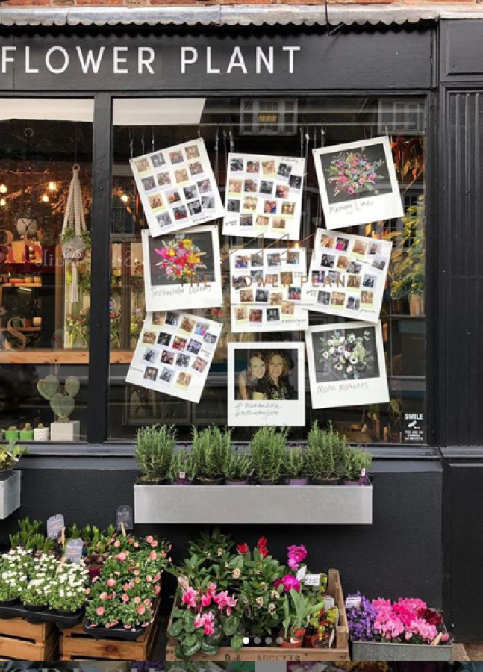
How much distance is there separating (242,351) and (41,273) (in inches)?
82.0

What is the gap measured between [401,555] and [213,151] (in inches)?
130

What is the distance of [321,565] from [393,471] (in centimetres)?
82

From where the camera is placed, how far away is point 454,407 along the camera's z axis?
4379mm

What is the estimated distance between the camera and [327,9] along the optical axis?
450 centimetres

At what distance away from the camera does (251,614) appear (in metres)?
3.66

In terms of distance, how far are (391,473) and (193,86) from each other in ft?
10.2

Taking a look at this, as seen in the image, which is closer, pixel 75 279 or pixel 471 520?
pixel 471 520

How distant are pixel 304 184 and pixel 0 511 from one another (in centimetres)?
319

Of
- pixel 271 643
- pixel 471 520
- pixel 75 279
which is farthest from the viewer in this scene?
pixel 75 279

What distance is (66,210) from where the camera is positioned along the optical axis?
5.50 meters

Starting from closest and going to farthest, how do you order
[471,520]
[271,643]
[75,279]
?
[271,643] → [471,520] → [75,279]

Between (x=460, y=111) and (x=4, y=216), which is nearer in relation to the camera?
(x=460, y=111)

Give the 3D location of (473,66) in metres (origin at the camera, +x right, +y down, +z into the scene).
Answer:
(1.62, -1.88, 4.38)

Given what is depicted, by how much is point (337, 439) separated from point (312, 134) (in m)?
2.33

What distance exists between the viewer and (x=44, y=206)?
18.5ft

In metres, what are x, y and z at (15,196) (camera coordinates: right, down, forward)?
(-2.02, -1.25, 5.61)

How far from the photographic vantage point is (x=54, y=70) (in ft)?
15.0

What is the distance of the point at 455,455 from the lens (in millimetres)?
4312

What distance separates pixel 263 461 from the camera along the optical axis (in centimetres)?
414

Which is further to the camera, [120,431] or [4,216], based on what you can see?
[4,216]

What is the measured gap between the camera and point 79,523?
443cm

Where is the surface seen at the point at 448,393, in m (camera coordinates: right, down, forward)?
(1.44, 0.40, 4.38)
